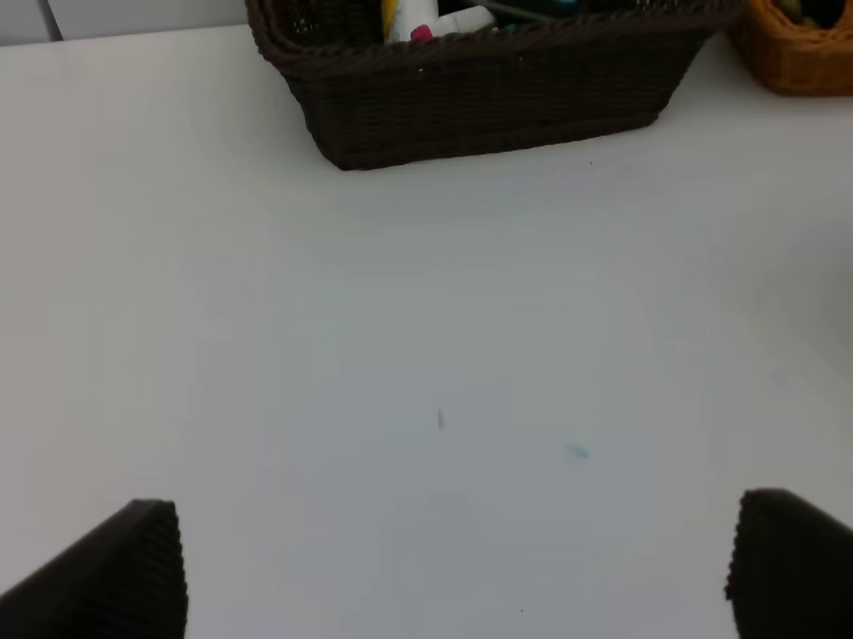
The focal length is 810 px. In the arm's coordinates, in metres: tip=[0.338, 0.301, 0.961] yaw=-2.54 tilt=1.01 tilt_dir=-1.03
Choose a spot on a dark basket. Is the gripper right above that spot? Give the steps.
Dark basket: pixel (495, 80)
Spot straight below the gripper: below the image
Gap right in the image ~ 0.055 m
Gap up in the image ~ 0.358 m
Image right, in the arm's axes = (cos(yaw), sin(yaw)) = (cos(-2.54), sin(-2.54)) = (-0.824, -0.566)
Image up, in the arm's axes = (-sin(yaw), cos(yaw)) = (0.566, -0.824)
Move = gap right * image right + gap up * image up = 0.055 * (-0.824, -0.566) + 0.358 * (0.566, -0.824) = (0.157, -0.326) m
Target = tip + move = (0.338, 0.301) + (0.157, -0.326) = (0.495, -0.025) m
Distance to move = sqrt(0.157**2 + (-0.326)**2) = 0.362 m
Lined up (within 0.02 m)? 0.362 >= 0.02, so no
